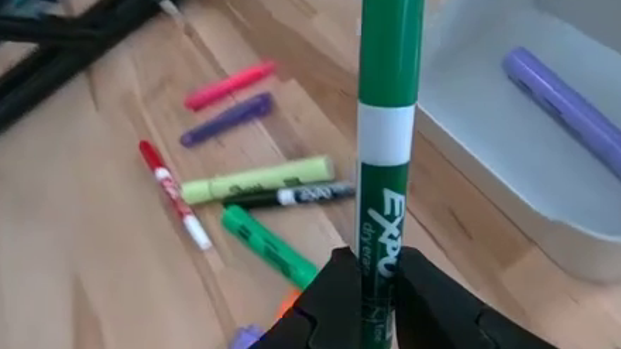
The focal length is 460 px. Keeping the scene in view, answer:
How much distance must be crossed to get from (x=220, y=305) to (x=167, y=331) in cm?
4.3

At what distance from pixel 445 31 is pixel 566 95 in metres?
0.089

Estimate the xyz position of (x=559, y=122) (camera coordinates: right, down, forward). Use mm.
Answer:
(152, -32, 270)

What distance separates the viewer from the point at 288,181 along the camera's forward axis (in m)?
0.322

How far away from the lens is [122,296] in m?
0.347

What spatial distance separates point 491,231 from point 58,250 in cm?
35.2

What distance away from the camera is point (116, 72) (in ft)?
1.648

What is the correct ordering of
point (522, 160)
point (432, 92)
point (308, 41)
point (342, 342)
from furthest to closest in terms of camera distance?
point (308, 41) → point (432, 92) → point (522, 160) → point (342, 342)

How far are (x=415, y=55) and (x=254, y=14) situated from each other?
15.81 inches

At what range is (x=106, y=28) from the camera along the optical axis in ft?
1.698

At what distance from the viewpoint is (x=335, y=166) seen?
0.328m

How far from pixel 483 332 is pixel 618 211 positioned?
0.719ft

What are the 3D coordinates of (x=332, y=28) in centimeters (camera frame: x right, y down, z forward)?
(2.0, -12.6, 40.1)

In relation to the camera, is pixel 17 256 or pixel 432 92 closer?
pixel 432 92

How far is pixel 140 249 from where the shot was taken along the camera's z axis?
0.363m

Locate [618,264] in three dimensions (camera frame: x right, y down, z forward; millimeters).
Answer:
(136, 40, 192)

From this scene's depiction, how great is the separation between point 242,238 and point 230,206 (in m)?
0.026

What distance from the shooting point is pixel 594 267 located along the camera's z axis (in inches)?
7.81

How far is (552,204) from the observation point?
25.0cm

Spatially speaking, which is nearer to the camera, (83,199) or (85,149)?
(83,199)

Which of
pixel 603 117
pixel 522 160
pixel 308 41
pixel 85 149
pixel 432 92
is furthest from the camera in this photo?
pixel 85 149

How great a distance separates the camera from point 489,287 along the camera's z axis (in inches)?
9.68

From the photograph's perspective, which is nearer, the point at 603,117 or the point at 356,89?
the point at 603,117
